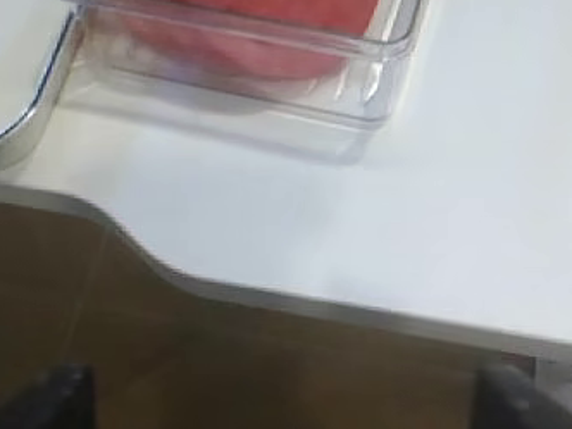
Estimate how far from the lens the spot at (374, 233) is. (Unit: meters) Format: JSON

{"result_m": 0.296}

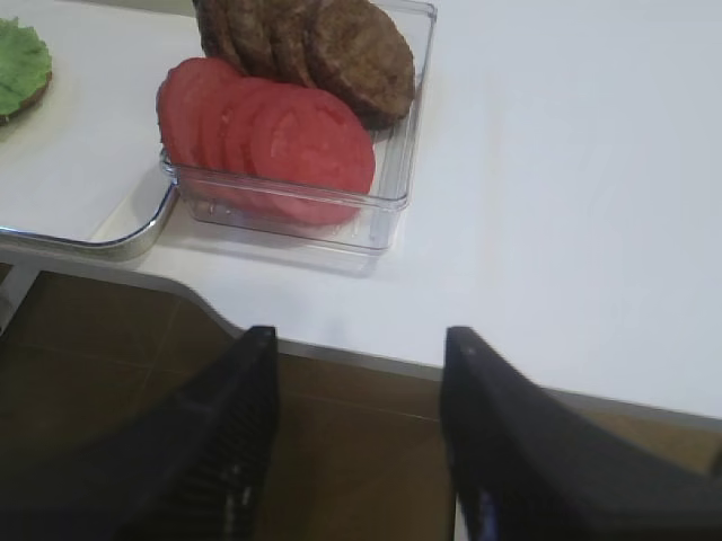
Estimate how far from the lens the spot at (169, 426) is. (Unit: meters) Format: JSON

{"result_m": 0.076}

